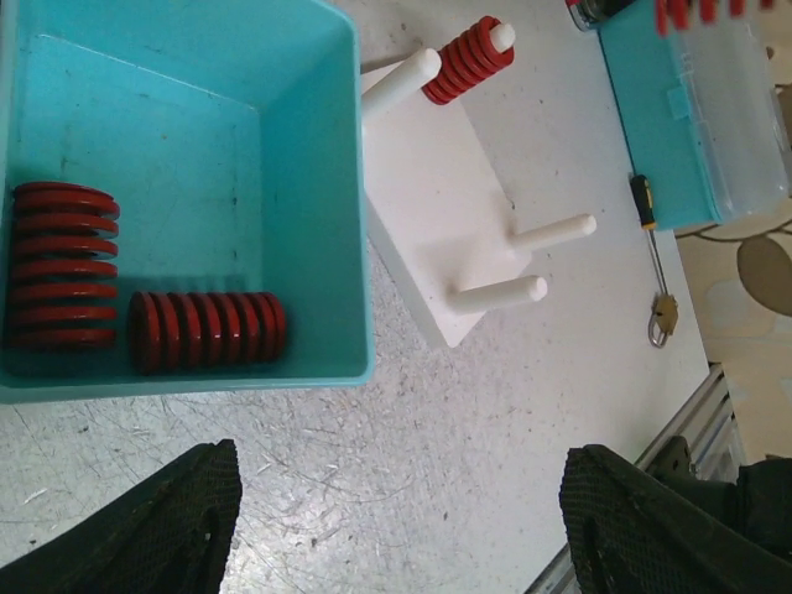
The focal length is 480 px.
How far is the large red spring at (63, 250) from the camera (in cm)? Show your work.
Actual size ≈ 5.3 cm
Edge pixels: (59, 348), (66, 183)
Size in the image = √((66 - 59)² + (348 - 183)²) = 165 px
Distance from the camera = focal length × actual size / size in the image = 480 × 5.3 / 165 = 15.4 cm
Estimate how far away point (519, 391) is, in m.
0.345
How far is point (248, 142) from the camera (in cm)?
23.0
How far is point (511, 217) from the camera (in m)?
0.349
